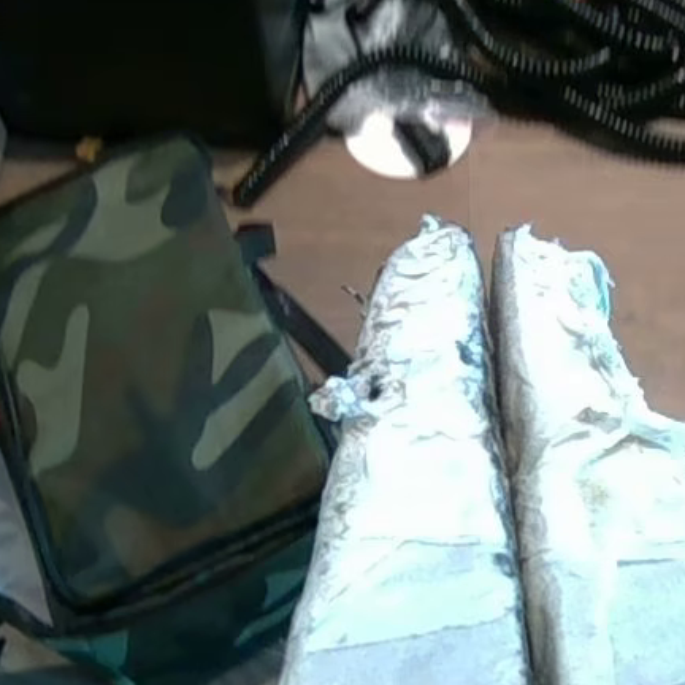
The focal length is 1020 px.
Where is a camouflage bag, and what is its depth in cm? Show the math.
Pixel: (119, 436)
Endpoints: (41, 641), (209, 160)
Apparent size = sqrt((209 - 41)**2 + (641 - 160)**2) = 509 px
True size ~ 33.2 cm
Distance = focal length * true size / apparent size = 1020 * 33.2 / 509 = 66.5 cm
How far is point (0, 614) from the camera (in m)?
0.580
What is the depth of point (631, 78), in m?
0.935
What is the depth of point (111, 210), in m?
0.699
